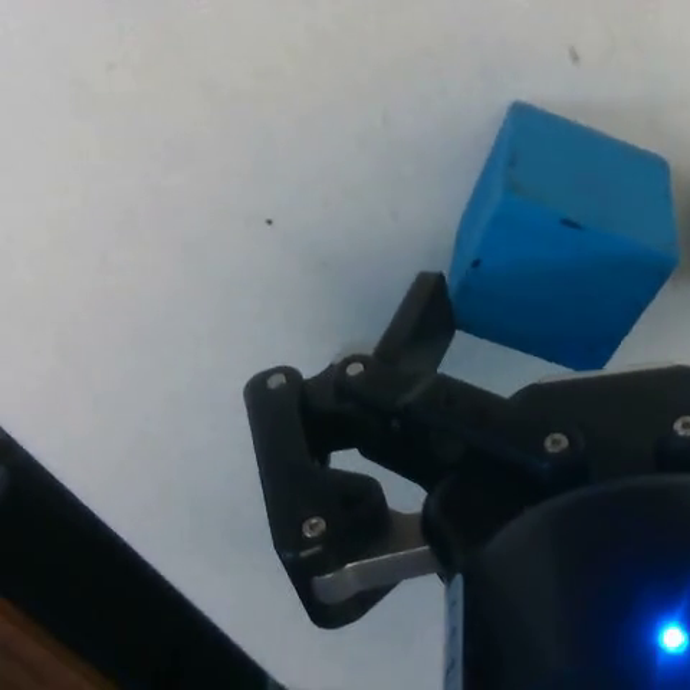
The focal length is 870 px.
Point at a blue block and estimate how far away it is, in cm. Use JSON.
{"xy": [564, 235], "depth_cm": 22.1}
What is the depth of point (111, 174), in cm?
28.5
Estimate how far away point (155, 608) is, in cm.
51.0
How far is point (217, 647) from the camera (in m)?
0.542
